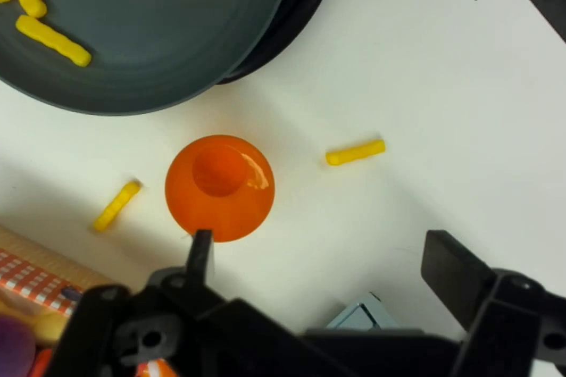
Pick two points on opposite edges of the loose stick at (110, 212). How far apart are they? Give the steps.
Real size: about 5.9 cm
Edges: (96, 230), (138, 180)
Apparent size = sqrt((138 - 96)^2 + (230 - 180)^2) = 65 px
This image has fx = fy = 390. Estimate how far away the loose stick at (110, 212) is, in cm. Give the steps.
Depth = focal length * real size / apparent size = 390 * 5.9 / 65 = 35.4 cm
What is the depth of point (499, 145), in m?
0.360
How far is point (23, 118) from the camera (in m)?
0.325
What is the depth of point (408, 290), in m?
0.391
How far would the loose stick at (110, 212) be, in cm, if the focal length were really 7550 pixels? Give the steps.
Depth = focal length * real size / apparent size = 7550 * 5.9 / 65 = 685.3 cm
